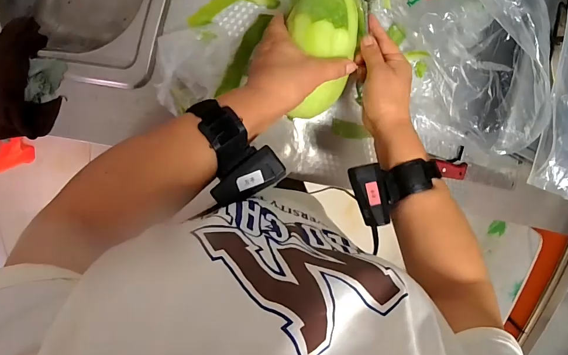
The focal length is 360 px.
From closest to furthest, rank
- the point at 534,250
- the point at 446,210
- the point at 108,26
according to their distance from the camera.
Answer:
the point at 446,210 → the point at 108,26 → the point at 534,250

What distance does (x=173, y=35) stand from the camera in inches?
16.31

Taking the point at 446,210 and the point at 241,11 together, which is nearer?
the point at 446,210

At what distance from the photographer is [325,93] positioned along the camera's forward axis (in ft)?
1.345

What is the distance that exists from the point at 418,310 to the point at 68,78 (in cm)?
49.9

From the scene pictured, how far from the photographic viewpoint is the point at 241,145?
328 mm

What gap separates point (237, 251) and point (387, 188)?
0.679 ft

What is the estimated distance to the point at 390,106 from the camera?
1.260 ft

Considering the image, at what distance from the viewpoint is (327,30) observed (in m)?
0.371

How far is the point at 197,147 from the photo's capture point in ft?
0.994

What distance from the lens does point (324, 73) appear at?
1.202ft

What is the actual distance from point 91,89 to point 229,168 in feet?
0.892

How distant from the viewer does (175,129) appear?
29.6 cm

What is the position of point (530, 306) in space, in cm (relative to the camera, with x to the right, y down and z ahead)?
(78.7, 40.5, 89.4)

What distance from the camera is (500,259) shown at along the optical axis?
996 mm

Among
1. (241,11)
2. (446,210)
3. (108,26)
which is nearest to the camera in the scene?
(446,210)

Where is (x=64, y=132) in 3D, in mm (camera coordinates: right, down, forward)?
(-315, -69, 443)

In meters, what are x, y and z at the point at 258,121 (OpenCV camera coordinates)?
(-0.024, -0.053, 0.337)

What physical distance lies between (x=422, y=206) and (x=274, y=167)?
163mm

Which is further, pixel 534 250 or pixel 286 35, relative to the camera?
pixel 534 250

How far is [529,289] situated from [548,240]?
169 millimetres

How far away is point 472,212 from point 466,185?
10.0 centimetres
